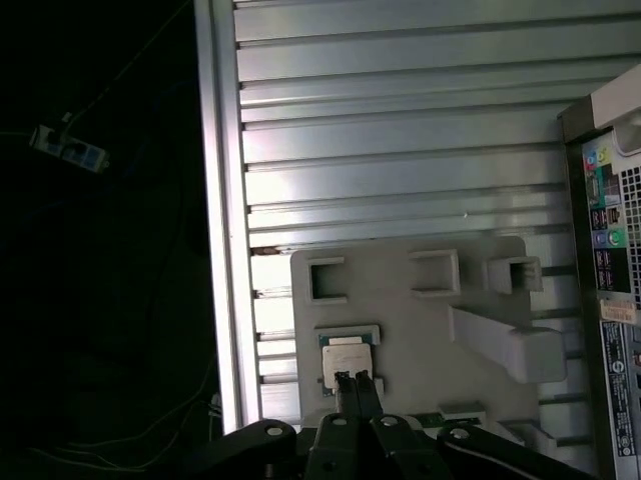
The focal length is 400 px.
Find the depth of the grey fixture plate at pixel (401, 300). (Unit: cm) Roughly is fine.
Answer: Looks like 36 cm.
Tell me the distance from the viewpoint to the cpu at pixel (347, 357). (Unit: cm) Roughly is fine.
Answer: Depth: 35 cm.
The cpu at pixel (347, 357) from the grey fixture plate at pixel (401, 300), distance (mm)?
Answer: My estimate is 71 mm.
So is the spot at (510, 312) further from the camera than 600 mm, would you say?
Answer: no
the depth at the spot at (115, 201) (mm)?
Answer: Approximately 1190 mm.
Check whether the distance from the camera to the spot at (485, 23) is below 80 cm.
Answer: yes
